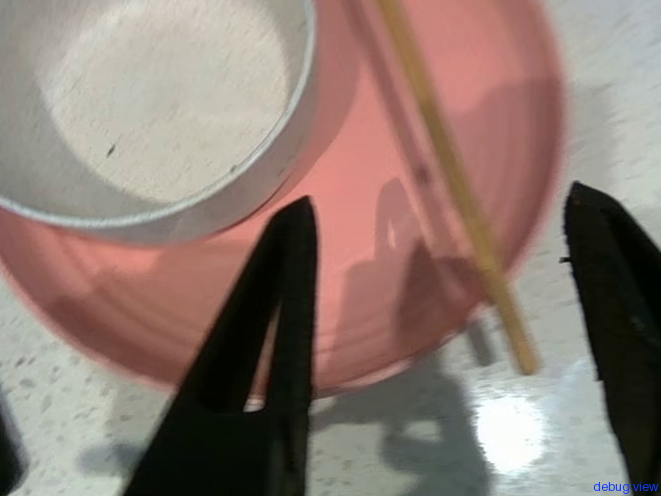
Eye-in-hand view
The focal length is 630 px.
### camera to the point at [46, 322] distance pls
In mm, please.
211

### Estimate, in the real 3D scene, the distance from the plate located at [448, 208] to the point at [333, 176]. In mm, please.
43

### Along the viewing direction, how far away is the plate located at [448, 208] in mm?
221

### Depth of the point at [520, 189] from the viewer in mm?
212

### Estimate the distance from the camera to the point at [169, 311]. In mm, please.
221

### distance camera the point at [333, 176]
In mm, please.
231

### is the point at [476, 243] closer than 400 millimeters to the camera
Yes.

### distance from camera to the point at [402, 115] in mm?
232

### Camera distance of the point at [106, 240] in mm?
228

